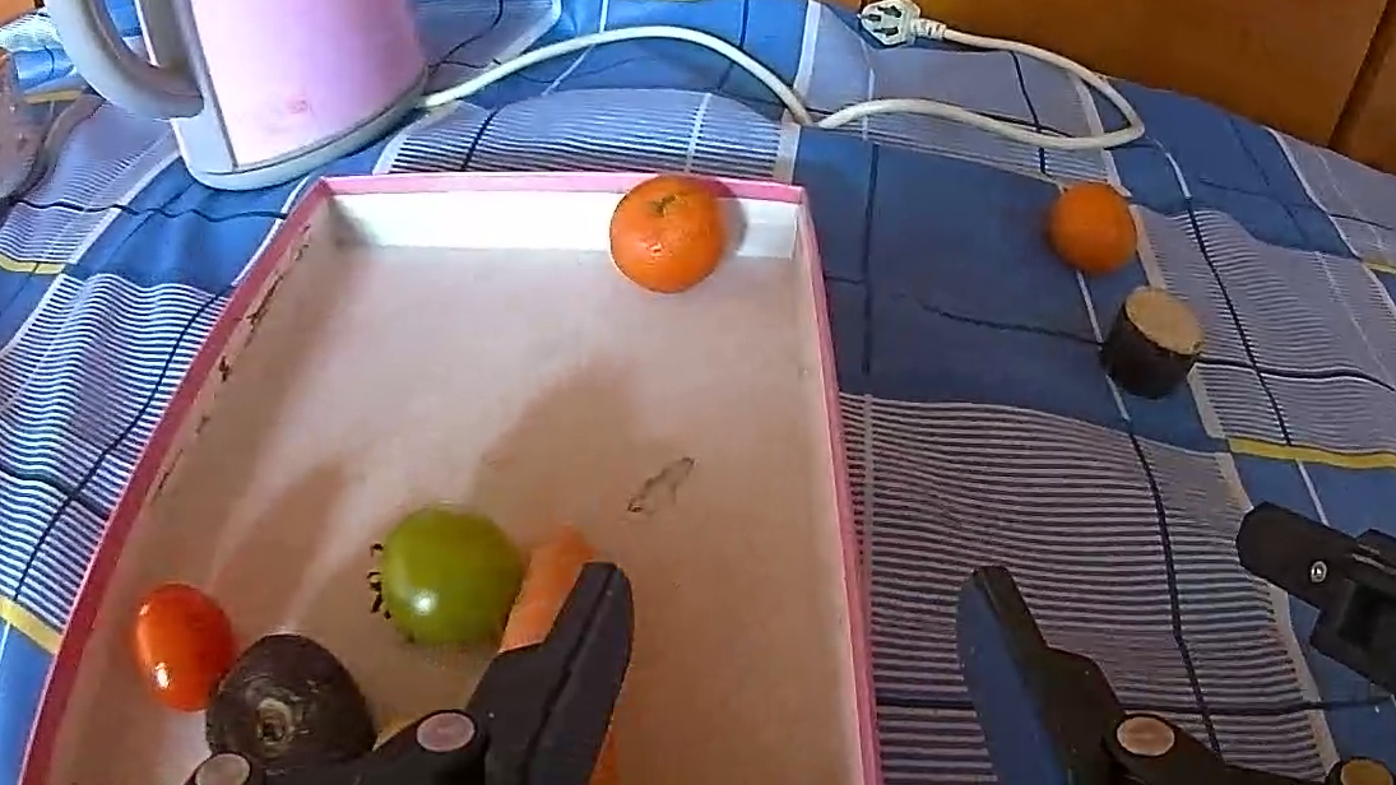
If x-coordinates increased from the right edge toward the left edge, would the red tomato near (184, 644) have a lower x-coordinate than the mandarin near (668, 233)?
no
In 'from the camera, the red tomato near (184, 644) is on the ___ of the green tomato near (451, 574)', which option is correct, right or left?
left
